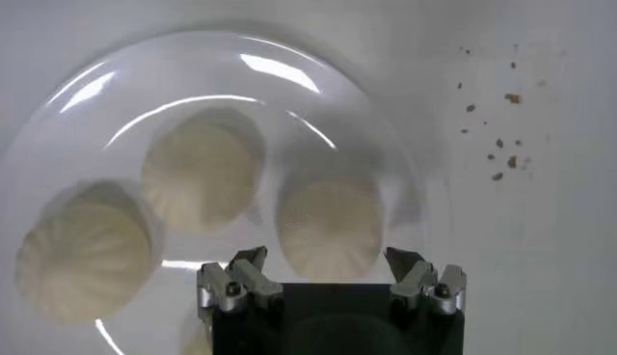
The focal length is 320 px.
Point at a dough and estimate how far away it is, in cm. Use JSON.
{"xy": [84, 257], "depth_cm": 19.9}
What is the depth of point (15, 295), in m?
0.23
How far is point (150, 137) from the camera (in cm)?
24.4
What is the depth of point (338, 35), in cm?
26.6
